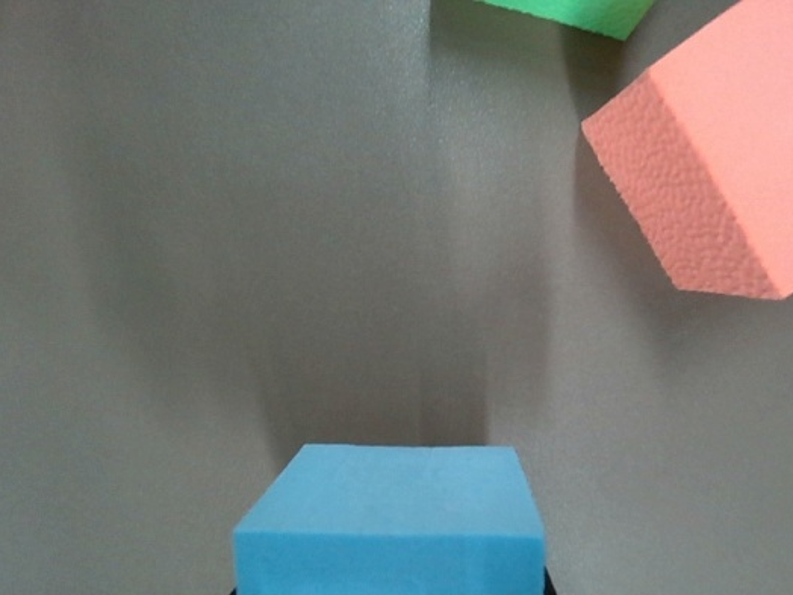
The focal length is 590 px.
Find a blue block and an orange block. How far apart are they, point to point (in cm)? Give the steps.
Blue block: at (392, 560), depth ~ 10.6 cm
Orange block: at (758, 152), depth ~ 12.6 cm
Difference across the image ~ 11.2 cm
Depth difference = 12.6 - 10.6 = 2.0 cm
Straight-line distance = sqrt(difference across the image**2 + depth difference**2) = sqrt(11.2**2 + 2.0**2) = 11.4 cm
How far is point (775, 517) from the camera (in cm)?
20.4
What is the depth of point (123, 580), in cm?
20.4
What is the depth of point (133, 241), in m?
0.18
